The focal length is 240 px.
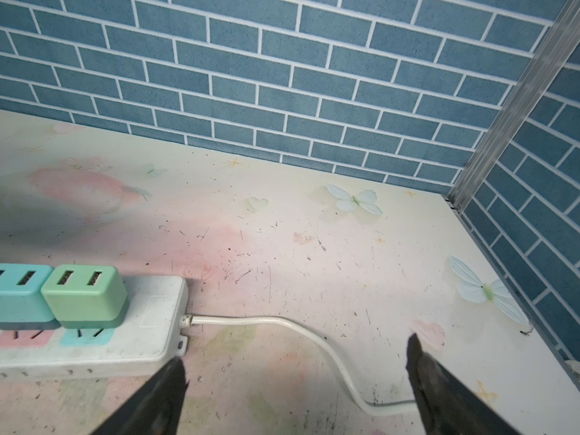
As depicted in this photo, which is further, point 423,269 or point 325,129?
point 325,129

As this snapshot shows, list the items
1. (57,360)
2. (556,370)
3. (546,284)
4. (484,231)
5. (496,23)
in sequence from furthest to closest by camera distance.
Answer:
(484,231) > (496,23) > (546,284) > (556,370) > (57,360)

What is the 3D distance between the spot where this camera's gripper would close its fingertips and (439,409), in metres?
0.05

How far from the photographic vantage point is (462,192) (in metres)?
0.56

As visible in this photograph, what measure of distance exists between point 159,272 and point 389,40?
502 mm

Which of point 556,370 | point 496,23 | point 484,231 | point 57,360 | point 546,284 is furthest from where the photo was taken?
point 484,231

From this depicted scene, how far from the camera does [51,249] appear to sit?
28.9 cm

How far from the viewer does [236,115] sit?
20.88 inches

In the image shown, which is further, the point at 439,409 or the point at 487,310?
the point at 487,310

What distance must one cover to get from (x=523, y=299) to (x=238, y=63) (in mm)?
643

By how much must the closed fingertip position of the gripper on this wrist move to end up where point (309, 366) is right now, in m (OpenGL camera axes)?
(0.017, -0.081, -0.138)

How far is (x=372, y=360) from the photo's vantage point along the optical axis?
0.24 meters

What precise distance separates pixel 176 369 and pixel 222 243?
25.6cm

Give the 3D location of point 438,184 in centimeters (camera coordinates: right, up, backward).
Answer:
(35.7, 7.4, -58.4)

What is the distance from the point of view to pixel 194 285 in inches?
11.01

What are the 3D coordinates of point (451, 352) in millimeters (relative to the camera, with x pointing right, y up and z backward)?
(182, -141, -265)

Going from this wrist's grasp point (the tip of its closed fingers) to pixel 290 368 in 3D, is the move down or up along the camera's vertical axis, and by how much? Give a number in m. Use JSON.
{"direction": "down", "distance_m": 0.080}

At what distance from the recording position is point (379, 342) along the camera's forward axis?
0.26m

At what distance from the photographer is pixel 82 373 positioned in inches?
7.42

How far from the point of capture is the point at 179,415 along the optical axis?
86 millimetres

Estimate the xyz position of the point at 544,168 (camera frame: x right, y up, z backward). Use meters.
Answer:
(0.431, 0.079, -0.407)

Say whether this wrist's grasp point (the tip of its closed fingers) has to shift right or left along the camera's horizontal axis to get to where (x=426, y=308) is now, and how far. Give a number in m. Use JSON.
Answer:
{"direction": "right", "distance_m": 0.173}

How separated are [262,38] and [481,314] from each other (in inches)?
21.01

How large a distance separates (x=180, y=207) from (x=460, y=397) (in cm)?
38.6

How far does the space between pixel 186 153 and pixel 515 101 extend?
25.18 inches

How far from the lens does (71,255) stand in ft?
0.94
